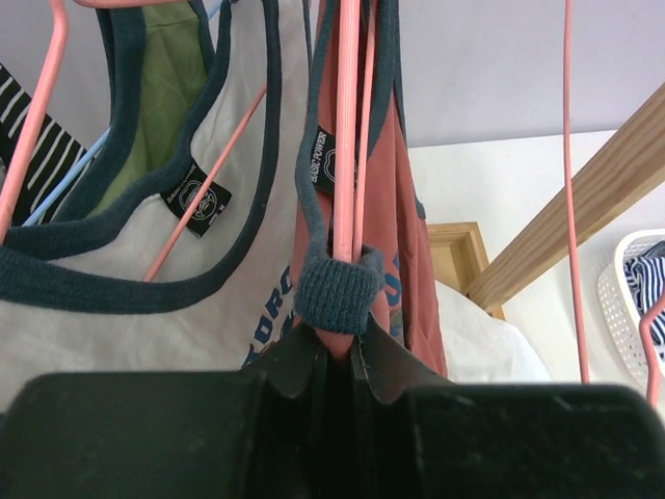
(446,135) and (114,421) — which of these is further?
(446,135)

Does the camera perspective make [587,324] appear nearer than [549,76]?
Yes

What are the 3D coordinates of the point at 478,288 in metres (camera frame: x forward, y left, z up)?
(0.542, -0.188, -0.051)

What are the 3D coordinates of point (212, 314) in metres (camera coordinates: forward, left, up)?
(0.251, 0.078, -0.040)

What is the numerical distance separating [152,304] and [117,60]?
0.441 ft

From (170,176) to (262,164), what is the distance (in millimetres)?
65

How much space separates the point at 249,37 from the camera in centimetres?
25.8

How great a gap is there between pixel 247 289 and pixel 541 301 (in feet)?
1.62

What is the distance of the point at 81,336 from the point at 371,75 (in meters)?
0.15

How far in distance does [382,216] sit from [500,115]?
661 mm

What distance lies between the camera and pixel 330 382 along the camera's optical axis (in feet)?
0.31

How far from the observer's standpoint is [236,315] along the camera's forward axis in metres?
0.28

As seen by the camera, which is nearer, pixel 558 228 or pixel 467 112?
pixel 558 228

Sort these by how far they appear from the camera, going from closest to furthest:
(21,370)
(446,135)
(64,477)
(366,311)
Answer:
1. (64,477)
2. (366,311)
3. (21,370)
4. (446,135)

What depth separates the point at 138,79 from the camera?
233 mm

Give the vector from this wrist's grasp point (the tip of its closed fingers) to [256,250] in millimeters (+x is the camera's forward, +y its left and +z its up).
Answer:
(146, 60, 19)

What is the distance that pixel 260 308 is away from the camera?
0.32 m

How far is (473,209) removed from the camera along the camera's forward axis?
67.9cm

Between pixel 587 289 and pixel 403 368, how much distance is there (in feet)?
2.16

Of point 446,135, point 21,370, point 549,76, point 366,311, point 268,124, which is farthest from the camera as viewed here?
point 446,135

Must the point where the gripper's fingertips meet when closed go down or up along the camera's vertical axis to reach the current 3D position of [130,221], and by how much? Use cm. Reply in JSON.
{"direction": "up", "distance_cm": 3.5}

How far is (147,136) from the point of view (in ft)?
0.82

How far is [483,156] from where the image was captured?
2.403 ft

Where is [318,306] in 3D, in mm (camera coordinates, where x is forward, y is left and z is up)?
(97, 5, -13)

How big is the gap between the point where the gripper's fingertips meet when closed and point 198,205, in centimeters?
16.0

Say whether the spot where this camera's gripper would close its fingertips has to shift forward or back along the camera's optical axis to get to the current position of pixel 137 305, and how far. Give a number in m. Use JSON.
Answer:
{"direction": "forward", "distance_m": 0.036}

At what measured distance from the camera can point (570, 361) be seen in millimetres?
571
